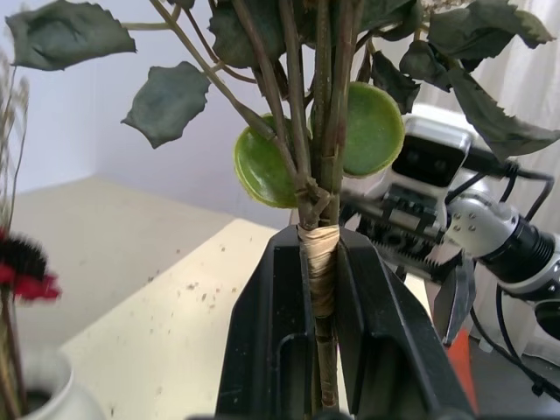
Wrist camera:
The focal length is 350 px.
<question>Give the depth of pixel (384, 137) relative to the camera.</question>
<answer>Roughly 9.1 centimeters.</answer>
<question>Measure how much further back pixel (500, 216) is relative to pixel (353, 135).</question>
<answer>Depth difference is 19.7 centimeters.</answer>
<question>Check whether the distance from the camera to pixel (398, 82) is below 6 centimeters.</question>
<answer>no</answer>
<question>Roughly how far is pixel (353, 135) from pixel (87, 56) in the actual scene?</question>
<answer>It's about 7.7 centimeters.</answer>
